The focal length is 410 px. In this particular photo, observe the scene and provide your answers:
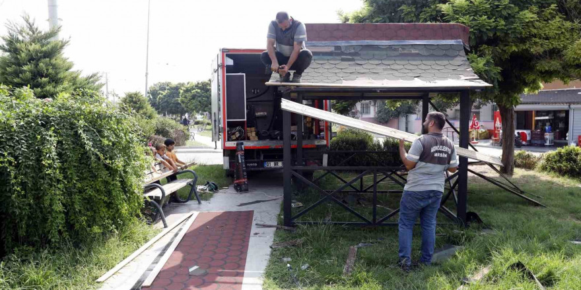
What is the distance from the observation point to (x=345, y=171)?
42.4 feet

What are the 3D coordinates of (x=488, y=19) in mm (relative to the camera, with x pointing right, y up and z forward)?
(4035, 2558, 8281)

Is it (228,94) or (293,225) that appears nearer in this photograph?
(293,225)

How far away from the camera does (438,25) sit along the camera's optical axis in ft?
22.7

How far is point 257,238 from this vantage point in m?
5.74

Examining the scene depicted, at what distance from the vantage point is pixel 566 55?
7.95 m

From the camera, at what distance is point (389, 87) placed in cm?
575

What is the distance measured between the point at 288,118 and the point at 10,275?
3.63m

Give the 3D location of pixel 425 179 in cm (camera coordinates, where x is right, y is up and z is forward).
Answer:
(149, -38, 448)

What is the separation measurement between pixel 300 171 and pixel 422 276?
15.8 ft

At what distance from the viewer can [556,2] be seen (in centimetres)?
869

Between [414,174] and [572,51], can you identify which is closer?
[414,174]

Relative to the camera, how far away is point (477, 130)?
3141cm

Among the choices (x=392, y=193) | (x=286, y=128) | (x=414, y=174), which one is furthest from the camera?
(x=392, y=193)

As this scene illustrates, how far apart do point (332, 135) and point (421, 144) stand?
10.5m

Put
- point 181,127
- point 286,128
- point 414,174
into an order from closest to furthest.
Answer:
1. point 414,174
2. point 286,128
3. point 181,127

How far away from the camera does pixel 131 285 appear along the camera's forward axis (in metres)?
4.18

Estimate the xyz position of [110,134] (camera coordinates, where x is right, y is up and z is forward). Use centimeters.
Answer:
(-224, 13, 506)

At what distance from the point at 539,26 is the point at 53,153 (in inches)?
351

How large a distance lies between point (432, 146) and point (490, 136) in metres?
33.1

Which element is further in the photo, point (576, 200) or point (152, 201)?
point (576, 200)

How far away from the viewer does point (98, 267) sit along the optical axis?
4.45m

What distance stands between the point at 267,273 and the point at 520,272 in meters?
2.59
